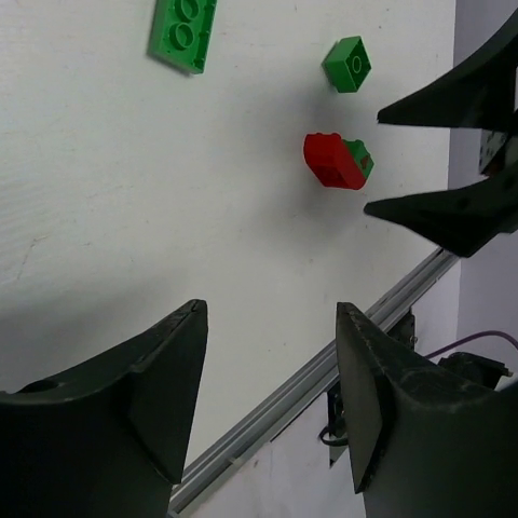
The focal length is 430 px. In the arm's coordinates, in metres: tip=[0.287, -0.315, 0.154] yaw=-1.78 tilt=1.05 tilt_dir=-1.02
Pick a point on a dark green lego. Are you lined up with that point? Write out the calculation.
Dark green lego: pixel (181, 27)
Where the gripper would land, going straight down: (81, 255)
Error right in the picture ≈ 0.065 m
Error up in the picture ≈ 0.125 m
Picture right, in the arm's axes = (cos(yaw), sin(yaw)) = (cos(-1.78), sin(-1.78)) = (-0.208, -0.978)
Picture up, in the arm's axes = (-sin(yaw), cos(yaw)) = (0.978, -0.208)
Move = error right · picture right + error up · picture up = 0.065 · (-0.208, -0.978) + 0.125 · (0.978, -0.208) = (0.109, -0.090) m
Goal = tip + move = (0.287, -0.315) + (0.109, -0.090) = (0.396, -0.405) m
Distance to move = √(0.109² + (-0.090)²) = 0.141 m
Lined up (within 0.02 m)? 0.141 ≥ 0.02, so no
